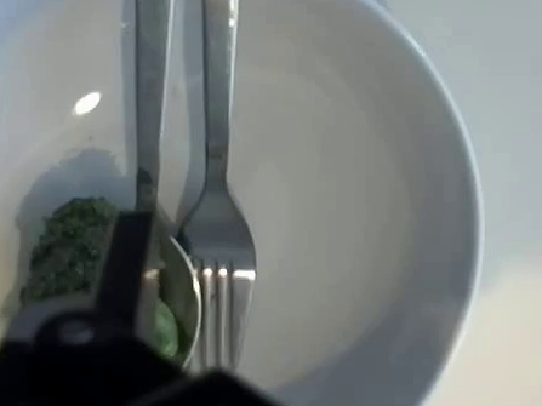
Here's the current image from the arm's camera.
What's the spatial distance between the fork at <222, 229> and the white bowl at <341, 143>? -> 5.2 cm
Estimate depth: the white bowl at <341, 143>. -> 31.3 cm
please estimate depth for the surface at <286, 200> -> 31.5 cm
